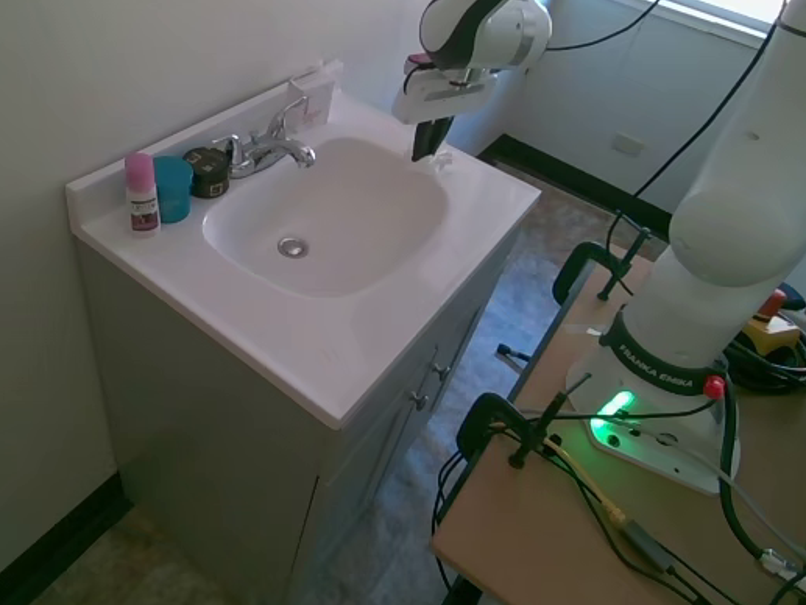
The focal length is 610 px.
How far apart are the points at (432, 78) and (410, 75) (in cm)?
3.8
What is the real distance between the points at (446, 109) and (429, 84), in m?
0.082
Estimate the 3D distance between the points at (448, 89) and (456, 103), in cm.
4.0
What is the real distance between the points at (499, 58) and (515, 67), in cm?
4.7
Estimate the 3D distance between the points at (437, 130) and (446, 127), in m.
0.017
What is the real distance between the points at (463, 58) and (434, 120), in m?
0.217
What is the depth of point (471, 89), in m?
1.004
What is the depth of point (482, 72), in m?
0.946
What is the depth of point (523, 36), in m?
0.802
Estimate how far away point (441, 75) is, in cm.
94.2
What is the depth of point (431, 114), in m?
0.979
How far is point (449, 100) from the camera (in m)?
0.984
